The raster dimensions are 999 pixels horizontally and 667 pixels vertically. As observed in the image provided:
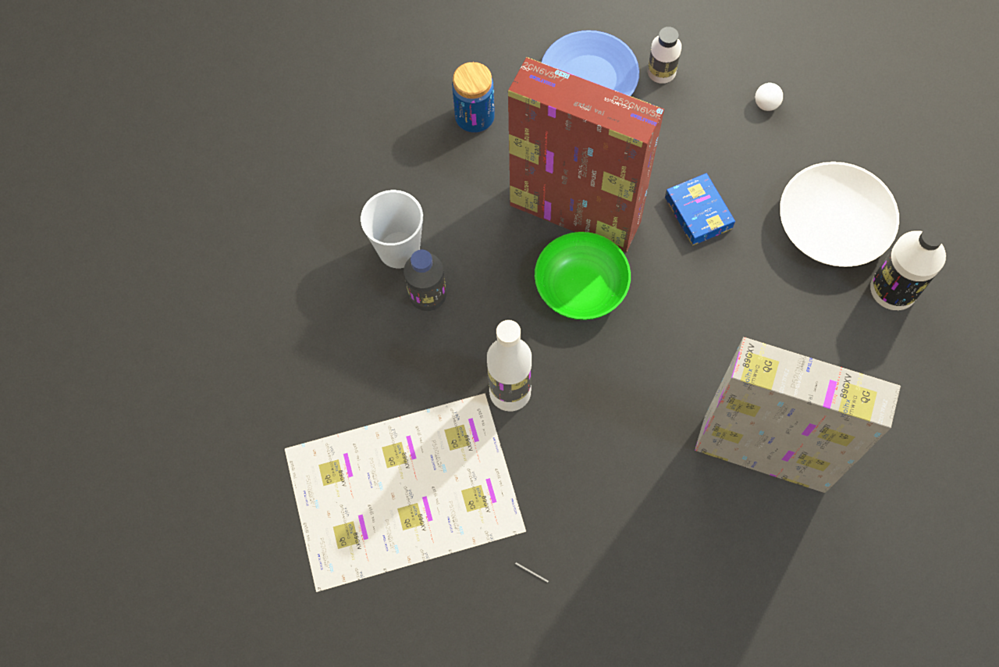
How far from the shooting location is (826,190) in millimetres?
1741

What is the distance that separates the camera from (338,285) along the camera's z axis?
1705 millimetres

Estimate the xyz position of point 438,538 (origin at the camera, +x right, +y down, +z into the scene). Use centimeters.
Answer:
(-8.5, 28.3, 155.7)

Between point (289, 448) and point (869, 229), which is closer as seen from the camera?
point (289, 448)

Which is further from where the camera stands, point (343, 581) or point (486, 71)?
point (486, 71)

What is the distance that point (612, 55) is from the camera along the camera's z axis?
184.1 centimetres

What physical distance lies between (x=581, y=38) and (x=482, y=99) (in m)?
0.240

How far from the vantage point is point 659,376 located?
1641mm

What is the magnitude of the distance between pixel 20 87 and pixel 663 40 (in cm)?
104.7

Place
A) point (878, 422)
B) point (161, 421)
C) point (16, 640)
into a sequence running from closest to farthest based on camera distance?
point (878, 422) → point (16, 640) → point (161, 421)

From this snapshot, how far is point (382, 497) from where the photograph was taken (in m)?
1.581

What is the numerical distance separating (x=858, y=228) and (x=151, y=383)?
42.72 inches

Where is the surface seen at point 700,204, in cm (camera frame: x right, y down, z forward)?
(30.6, -19.7, 171.6)

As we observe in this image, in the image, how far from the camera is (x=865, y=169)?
1717mm

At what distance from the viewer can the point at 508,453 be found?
1.601 m

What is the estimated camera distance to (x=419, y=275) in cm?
159.8

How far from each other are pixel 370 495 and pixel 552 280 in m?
0.417
